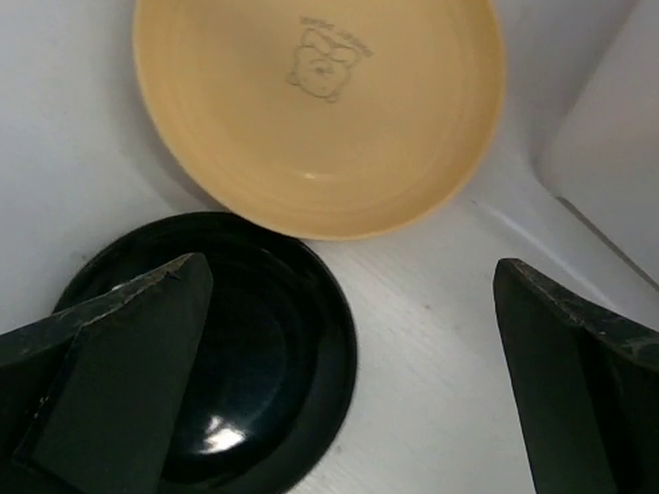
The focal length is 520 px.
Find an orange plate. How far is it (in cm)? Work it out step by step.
Location: (318, 57)
Edge pixels: (136, 62), (502, 62)
Size in pixels = 502 - 136 = 366 px
Actual size: about 19.7 cm
Depth = focal length * actual size / size in pixels = 520 * 19.7 / 366 = 28.0 cm
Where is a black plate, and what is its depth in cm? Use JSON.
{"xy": [238, 378], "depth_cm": 26.5}
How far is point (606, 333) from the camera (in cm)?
8.8
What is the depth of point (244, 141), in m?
0.28
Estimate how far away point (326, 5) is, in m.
0.29
